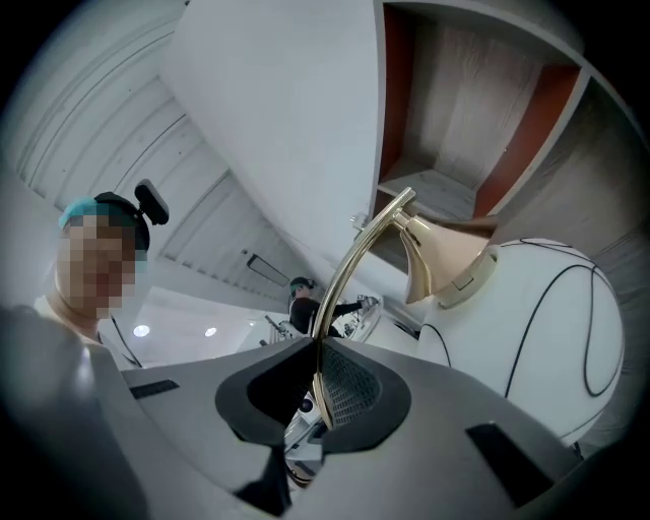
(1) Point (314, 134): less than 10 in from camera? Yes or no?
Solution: no
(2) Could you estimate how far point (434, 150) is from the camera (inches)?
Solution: 9.7
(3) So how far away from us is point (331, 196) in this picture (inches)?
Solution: 26.4
